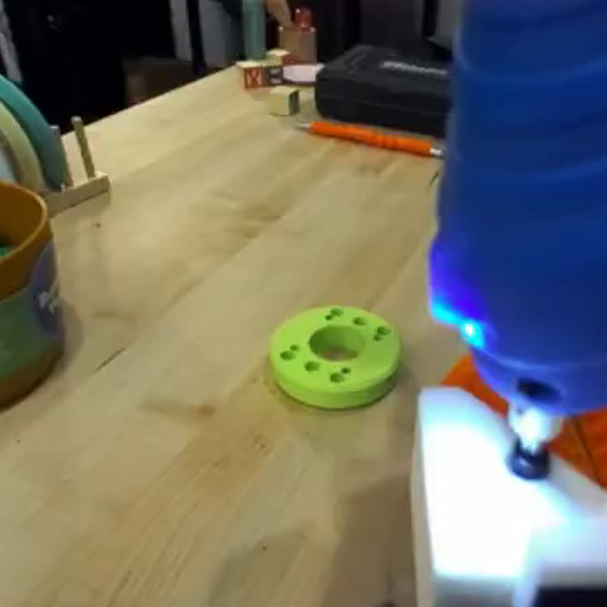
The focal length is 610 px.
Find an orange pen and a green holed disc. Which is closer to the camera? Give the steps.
Orange pen: pixel (354, 134), depth ≈ 75.4 cm
Green holed disc: pixel (336, 346), depth ≈ 42.7 cm
Compare the depths: 42.7 < 75.4
Answer: green holed disc
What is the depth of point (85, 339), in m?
0.428
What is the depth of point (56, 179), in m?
0.559
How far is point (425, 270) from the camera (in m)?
0.531
